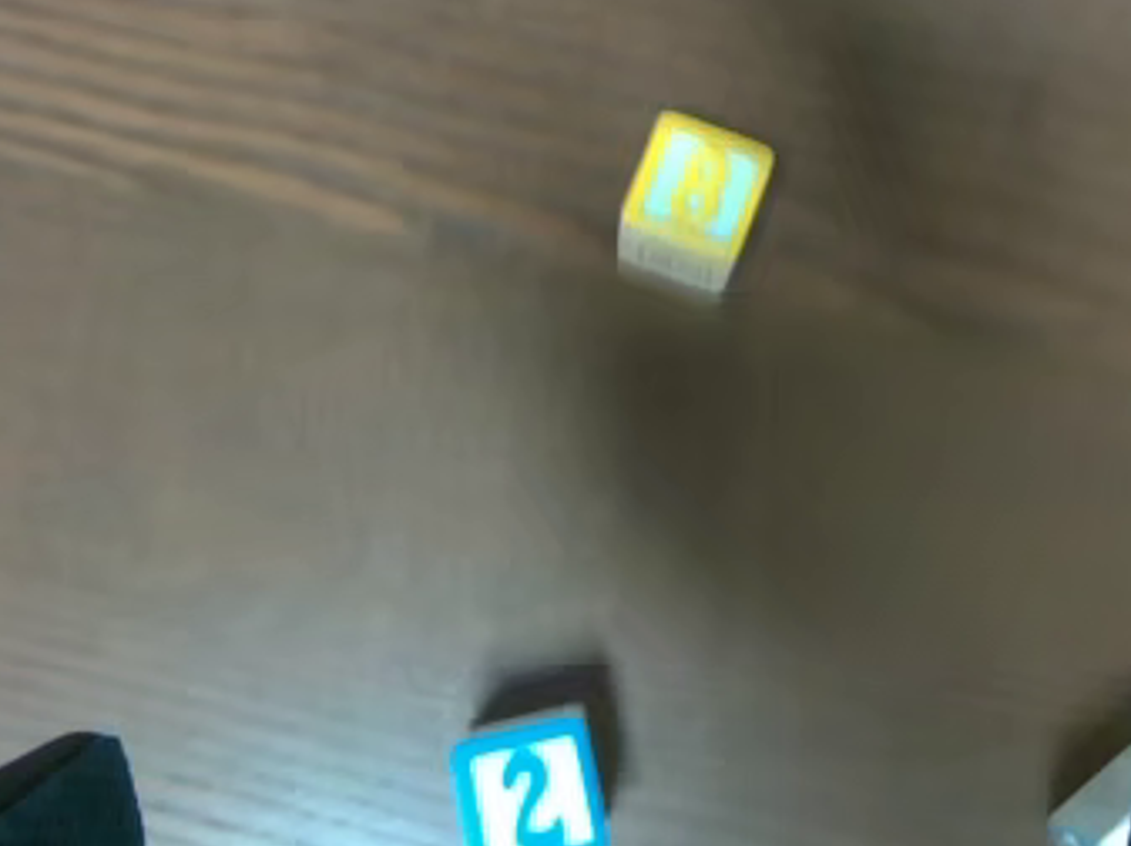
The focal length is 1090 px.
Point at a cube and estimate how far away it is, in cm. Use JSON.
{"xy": [696, 193], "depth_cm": 26.2}
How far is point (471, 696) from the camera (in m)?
0.27
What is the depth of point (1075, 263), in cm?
29.4
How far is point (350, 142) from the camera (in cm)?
29.4
